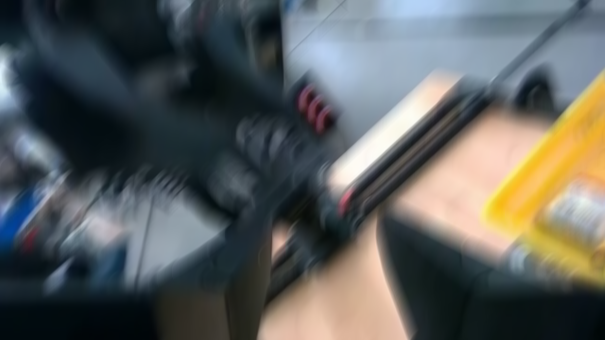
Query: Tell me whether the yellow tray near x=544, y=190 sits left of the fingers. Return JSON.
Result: {"value": false}
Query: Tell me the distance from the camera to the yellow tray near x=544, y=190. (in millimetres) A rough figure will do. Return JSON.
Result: {"value_mm": 218}
